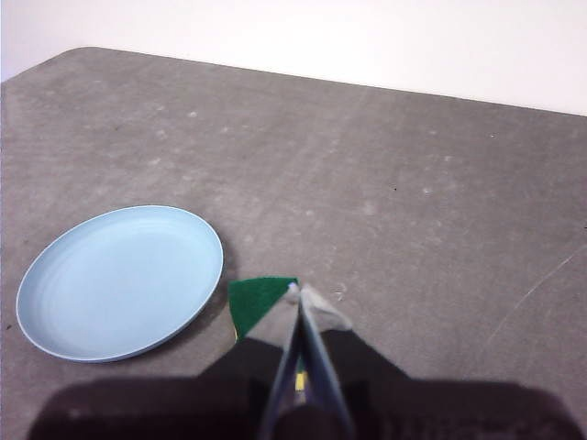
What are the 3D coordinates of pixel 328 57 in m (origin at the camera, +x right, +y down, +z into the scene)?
(0.052, -0.300, 0.770)

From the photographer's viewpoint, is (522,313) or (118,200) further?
(118,200)

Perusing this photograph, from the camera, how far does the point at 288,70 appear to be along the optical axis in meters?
0.82

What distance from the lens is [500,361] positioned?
1.206 feet

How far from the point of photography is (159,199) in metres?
0.55

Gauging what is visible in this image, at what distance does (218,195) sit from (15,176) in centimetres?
30.0

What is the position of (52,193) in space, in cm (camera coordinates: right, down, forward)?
(-33.3, -3.4, 55.8)

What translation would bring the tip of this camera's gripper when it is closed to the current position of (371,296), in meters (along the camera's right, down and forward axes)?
(0.072, 0.054, 0.290)

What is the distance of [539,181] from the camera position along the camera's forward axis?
1.812 ft

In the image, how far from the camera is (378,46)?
2.378 feet

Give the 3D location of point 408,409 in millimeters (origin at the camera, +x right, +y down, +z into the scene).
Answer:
(14, 25, 53)

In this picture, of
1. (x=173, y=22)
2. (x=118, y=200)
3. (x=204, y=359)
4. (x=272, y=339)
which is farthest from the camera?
(x=173, y=22)

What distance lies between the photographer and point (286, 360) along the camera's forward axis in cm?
9.5

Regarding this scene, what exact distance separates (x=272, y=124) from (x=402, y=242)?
0.32 metres

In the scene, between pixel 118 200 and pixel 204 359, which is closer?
pixel 204 359

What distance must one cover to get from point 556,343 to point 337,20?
0.60 meters

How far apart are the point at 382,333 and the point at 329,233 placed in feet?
0.47

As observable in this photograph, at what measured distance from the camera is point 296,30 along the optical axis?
0.76 metres

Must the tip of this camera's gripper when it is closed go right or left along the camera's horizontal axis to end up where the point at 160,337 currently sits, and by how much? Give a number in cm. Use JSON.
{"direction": "left", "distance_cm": 12.9}

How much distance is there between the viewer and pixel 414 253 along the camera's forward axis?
0.47m

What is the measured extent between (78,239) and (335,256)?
0.945ft

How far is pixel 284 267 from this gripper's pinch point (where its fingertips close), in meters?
0.32

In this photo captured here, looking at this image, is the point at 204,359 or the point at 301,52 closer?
the point at 204,359

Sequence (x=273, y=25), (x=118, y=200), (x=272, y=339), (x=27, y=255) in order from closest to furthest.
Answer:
(x=272, y=339)
(x=27, y=255)
(x=118, y=200)
(x=273, y=25)

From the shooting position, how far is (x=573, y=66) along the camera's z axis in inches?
25.11

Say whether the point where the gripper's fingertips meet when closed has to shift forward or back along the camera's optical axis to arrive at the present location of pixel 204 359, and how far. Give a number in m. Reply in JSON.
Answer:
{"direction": "forward", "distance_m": 0.243}

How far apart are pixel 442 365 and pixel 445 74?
528 millimetres
